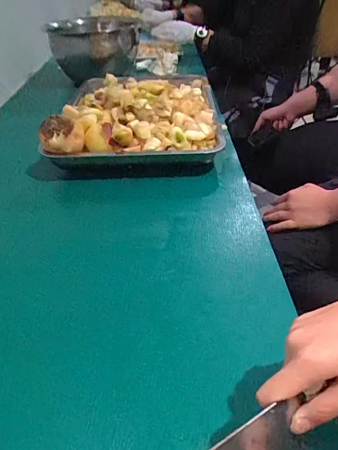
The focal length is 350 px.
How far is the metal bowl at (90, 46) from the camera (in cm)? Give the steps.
Edge pixels: (42, 29), (138, 29)
Actual size ≈ 29.6 cm
Apparent size = 138 − 42 = 96 px
Depth = focal length × actual size / apparent size = 350 × 29.6 / 96 = 107.9 cm
